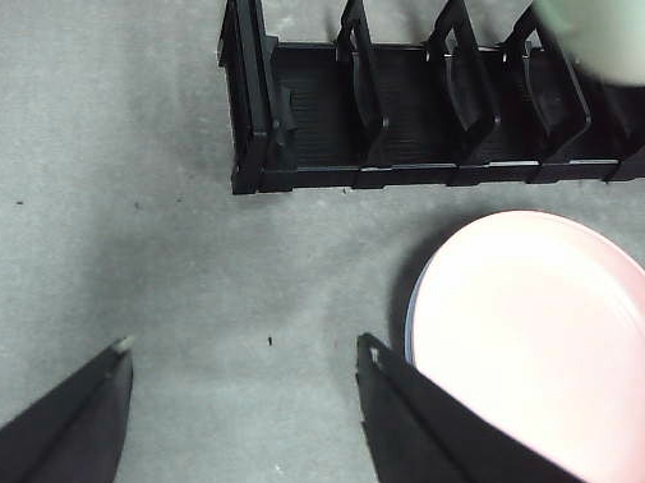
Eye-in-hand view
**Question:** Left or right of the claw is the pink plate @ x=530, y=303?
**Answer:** right

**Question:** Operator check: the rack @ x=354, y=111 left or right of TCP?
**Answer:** right

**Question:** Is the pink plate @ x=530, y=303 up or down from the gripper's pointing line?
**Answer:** down

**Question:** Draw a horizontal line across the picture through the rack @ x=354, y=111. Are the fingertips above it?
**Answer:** no

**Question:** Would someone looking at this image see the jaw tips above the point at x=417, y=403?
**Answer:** yes

